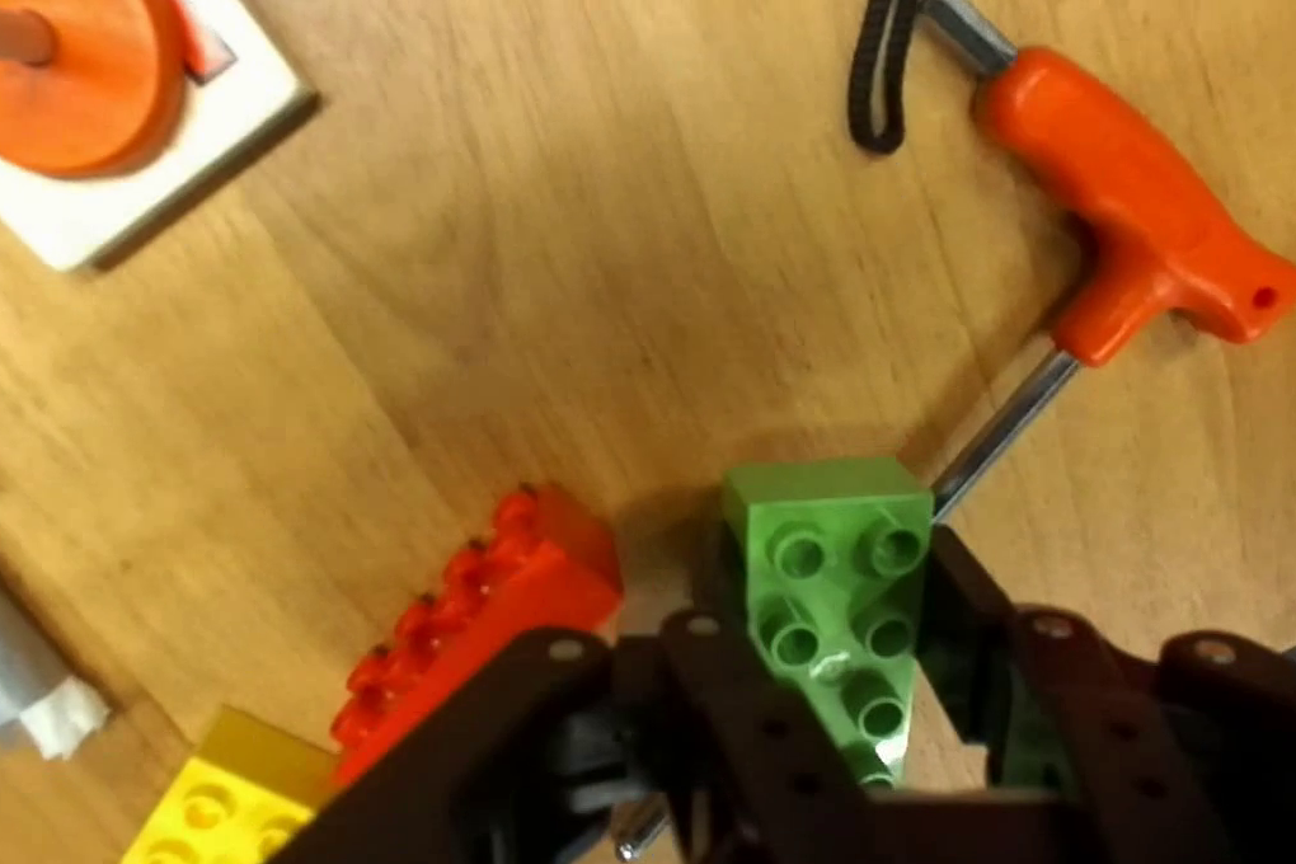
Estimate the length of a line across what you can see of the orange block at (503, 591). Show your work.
Physical size ≈ 6.2 cm
Edge pixels: (348, 689), (607, 527)
Size in pixels = √((607 - 348)² + (689 - 527)²) = 305 px
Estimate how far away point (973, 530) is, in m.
0.21
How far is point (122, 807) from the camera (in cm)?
20.7
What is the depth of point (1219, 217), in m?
0.17
